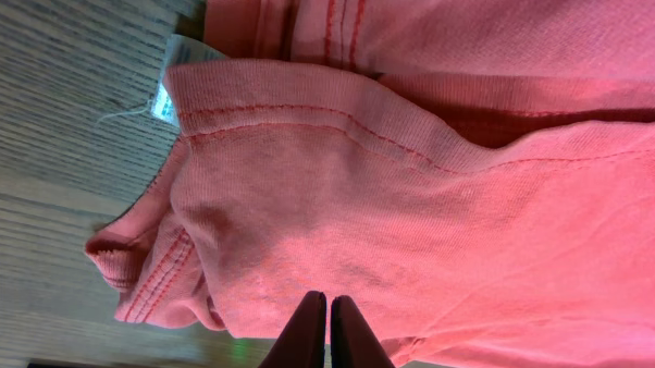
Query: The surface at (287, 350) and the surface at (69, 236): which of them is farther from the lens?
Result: the surface at (69, 236)
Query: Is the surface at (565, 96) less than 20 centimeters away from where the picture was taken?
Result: yes
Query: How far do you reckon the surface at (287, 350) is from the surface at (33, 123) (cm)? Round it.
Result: 12 centimeters
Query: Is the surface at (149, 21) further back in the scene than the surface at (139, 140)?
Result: no
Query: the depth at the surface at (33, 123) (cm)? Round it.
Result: 12 centimeters
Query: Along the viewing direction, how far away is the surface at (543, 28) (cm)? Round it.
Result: 10 centimeters
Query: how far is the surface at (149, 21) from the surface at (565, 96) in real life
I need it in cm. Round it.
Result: 13 centimeters
